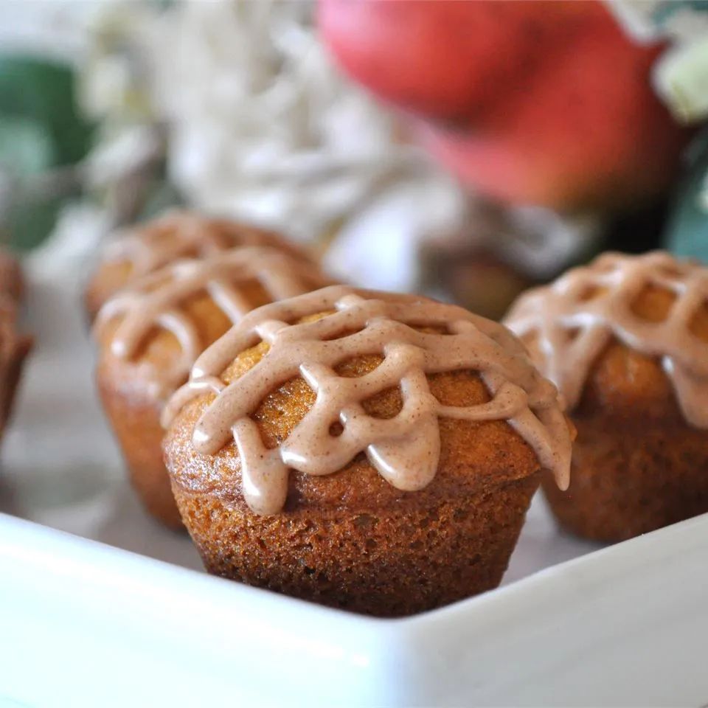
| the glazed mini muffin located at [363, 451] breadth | 5.0 centimetres |
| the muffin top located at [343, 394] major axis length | 4.7 centimetres |
